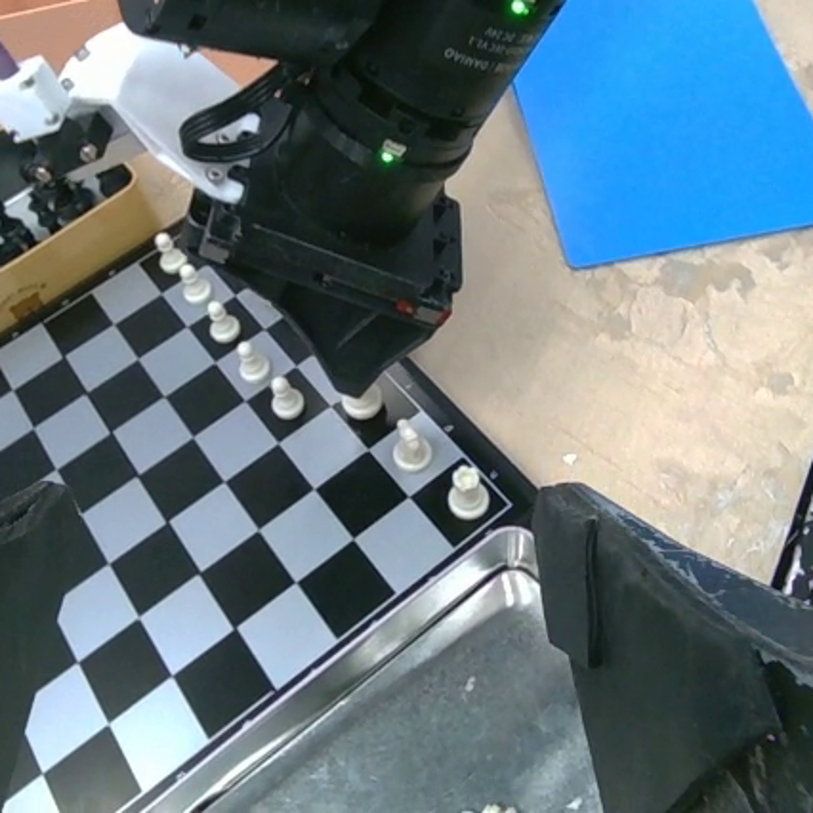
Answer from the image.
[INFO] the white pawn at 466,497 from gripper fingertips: 22 cm
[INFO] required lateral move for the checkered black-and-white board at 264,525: left
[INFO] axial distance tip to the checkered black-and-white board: 12 cm
